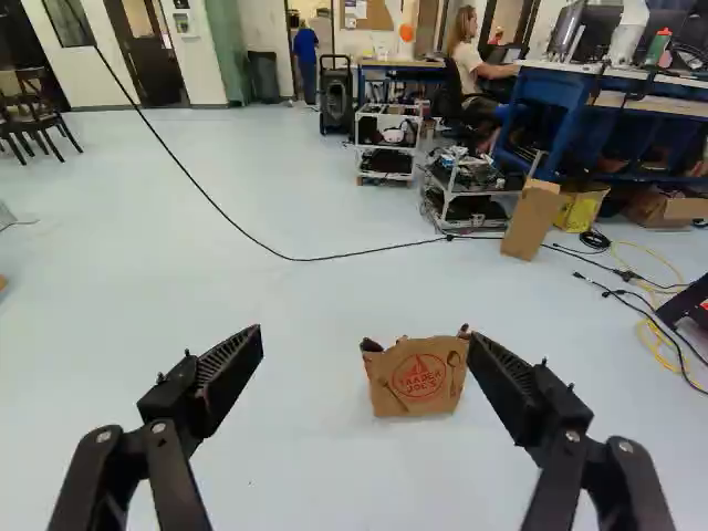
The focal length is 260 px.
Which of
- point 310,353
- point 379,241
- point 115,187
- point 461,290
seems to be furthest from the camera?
point 115,187

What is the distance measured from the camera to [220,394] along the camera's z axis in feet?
0.43

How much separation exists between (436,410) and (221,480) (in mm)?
724

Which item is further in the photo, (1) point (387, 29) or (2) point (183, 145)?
(1) point (387, 29)

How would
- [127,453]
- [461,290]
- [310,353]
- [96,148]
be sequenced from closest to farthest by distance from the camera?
[127,453], [310,353], [461,290], [96,148]

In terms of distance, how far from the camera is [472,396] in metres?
1.02

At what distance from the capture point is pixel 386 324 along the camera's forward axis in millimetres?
1269

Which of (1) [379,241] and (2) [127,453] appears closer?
(2) [127,453]

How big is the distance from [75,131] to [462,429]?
6150mm

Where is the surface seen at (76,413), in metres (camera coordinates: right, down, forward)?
(-1.034, 0.496, 0.908)

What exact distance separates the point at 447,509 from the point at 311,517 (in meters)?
0.40

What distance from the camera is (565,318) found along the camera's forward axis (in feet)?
4.36

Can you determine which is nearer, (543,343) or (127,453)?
(127,453)

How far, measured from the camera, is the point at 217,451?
85.0cm

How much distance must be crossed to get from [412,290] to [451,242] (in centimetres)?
58.9

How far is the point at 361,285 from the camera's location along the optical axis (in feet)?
4.80

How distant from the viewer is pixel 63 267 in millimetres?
1492

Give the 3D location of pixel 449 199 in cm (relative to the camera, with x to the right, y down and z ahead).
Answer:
(56.6, -50.2, 173.9)

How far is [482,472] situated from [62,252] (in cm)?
252.2

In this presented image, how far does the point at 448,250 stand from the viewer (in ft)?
5.73

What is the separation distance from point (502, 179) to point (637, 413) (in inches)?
55.41

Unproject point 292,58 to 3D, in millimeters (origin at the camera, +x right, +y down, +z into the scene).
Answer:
(-1501, -4582, 5490)

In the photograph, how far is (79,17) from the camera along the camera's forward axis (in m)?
4.03
